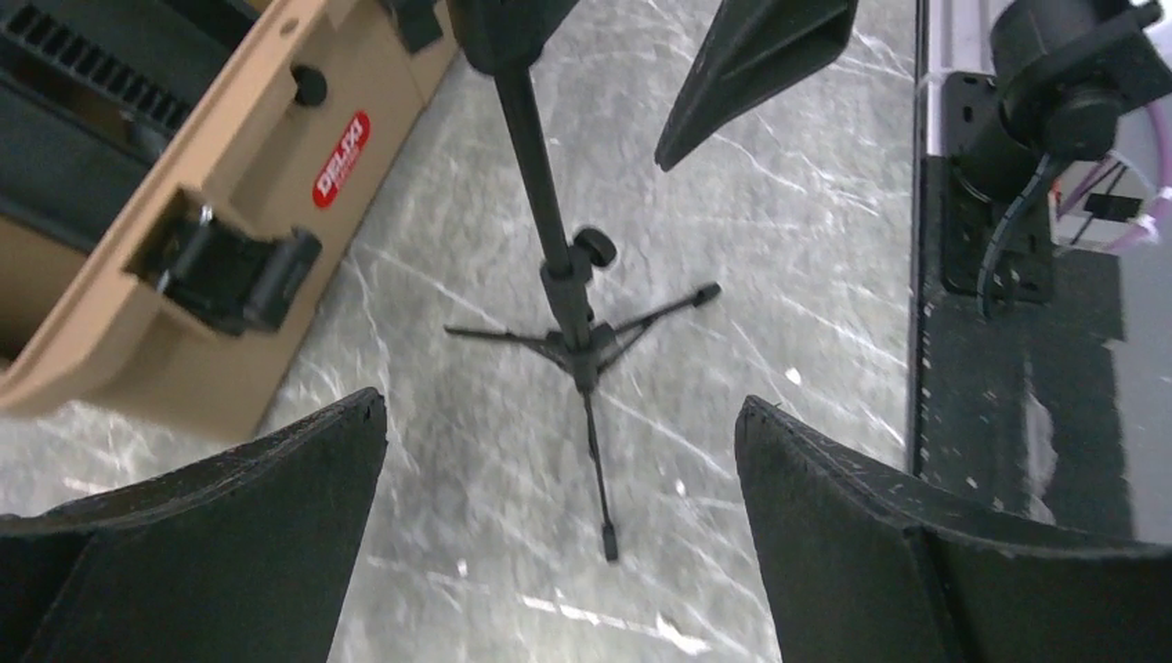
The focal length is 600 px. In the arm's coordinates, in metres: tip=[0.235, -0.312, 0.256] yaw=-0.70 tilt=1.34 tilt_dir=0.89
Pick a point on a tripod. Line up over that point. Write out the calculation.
Tripod: at (583, 346)
Going straight down, the gripper lands at: (610, 531)
Error right in the picture ≈ -0.009 m
Error up in the picture ≈ 0.084 m
Picture right, in the arm's axes = (cos(yaw), sin(yaw)) = (cos(-0.70), sin(-0.70)) = (0.765, -0.644)
Picture up, in the arm's axes = (-sin(yaw), cos(yaw)) = (0.644, 0.765)
Move = error right × picture right + error up × picture up = -0.009 × (0.765, -0.644) + 0.084 × (0.644, 0.765) = (0.047, 0.070) m
Target = tip + move = (0.235, -0.312) + (0.047, 0.070) = (0.282, -0.242) m
Length of the move = √(0.047² + 0.070²) = 0.084 m
Lined up before the move (within 0.02 m)? 0.084 ≥ 0.02, so no
